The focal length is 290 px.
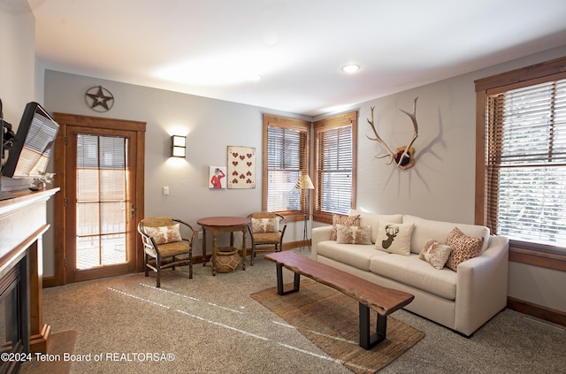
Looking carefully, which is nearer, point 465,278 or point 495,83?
point 465,278

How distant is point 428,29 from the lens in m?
2.46

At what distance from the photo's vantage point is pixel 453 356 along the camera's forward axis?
2.27 metres

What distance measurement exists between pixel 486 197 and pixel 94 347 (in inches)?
164

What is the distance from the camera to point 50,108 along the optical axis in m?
3.56

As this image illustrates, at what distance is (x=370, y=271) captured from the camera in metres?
3.45

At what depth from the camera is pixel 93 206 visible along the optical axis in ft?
12.7

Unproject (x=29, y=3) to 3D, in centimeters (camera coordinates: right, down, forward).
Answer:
(-189, -137, 214)

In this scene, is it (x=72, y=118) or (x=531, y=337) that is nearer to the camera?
(x=531, y=337)

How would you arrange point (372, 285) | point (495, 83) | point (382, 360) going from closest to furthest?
point (382, 360) < point (372, 285) < point (495, 83)

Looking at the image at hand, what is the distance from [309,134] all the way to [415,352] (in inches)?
168

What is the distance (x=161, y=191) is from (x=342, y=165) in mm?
3078

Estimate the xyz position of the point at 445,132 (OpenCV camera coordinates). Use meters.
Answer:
(2.05, -0.69, 3.63)

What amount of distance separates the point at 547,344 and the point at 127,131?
16.9ft

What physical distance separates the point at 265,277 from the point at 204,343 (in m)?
1.66

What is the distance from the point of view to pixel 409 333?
8.49 ft

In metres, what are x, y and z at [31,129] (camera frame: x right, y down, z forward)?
(-1.48, -0.34, 1.70)

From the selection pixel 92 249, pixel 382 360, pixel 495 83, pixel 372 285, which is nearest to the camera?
pixel 382 360

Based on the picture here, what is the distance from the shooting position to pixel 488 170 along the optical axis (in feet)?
10.7

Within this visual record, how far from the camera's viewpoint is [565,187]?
276 centimetres

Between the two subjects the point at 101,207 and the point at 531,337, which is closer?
the point at 531,337

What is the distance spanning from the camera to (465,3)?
2102 millimetres

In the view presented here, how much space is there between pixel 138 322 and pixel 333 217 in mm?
2890
